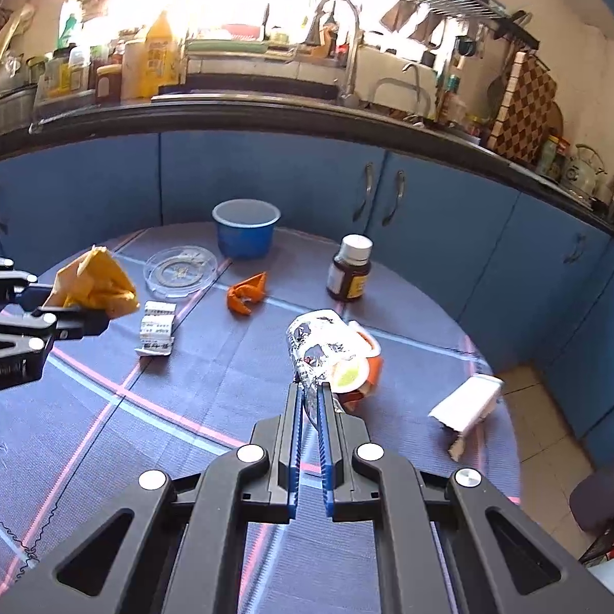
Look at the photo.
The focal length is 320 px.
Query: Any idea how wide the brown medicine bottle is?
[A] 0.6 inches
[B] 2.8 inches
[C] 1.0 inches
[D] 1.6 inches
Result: [D] 1.6 inches
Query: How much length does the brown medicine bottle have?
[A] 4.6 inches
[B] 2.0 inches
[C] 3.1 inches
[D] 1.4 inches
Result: [C] 3.1 inches
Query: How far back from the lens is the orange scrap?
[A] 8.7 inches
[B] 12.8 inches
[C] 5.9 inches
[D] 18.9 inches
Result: [B] 12.8 inches
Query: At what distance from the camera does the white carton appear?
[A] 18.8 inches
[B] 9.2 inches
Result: [B] 9.2 inches
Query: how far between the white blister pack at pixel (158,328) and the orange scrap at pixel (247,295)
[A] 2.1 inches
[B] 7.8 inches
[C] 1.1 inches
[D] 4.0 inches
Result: [D] 4.0 inches
